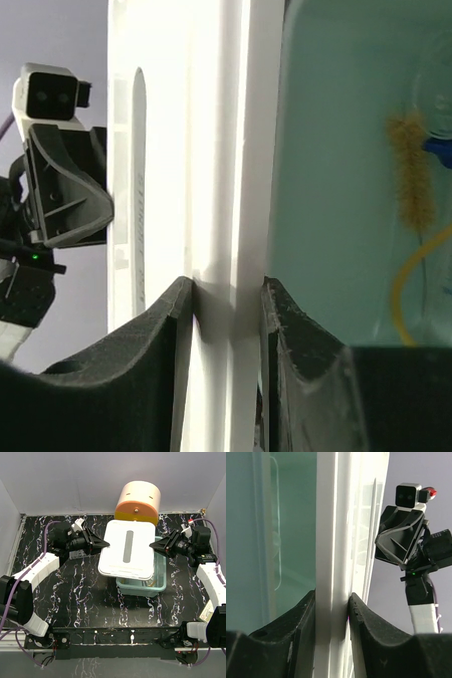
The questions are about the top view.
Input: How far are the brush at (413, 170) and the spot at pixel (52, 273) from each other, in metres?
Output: Around 0.343 metres.
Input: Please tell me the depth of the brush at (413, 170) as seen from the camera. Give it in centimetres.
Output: Around 29.9 centimetres.
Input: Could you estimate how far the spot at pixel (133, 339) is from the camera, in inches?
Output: Around 3.5 inches.
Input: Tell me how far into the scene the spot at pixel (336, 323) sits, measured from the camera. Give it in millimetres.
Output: Around 333 millimetres.
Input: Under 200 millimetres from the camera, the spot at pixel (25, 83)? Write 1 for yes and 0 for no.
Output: 0
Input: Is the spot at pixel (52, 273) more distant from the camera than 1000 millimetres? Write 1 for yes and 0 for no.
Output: 0
